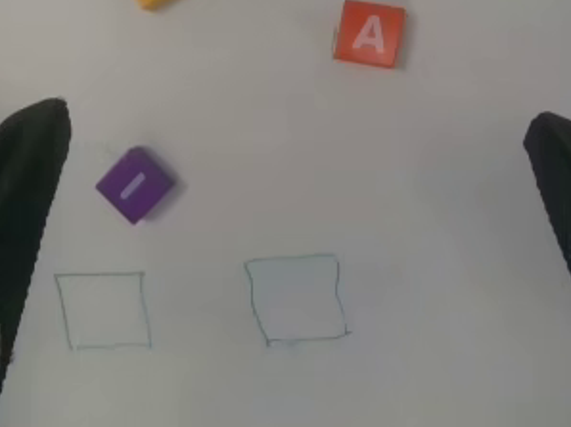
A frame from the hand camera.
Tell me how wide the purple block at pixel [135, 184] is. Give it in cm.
I'd estimate 3.2 cm.
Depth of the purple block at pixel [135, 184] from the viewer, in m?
Depth: 0.328 m.
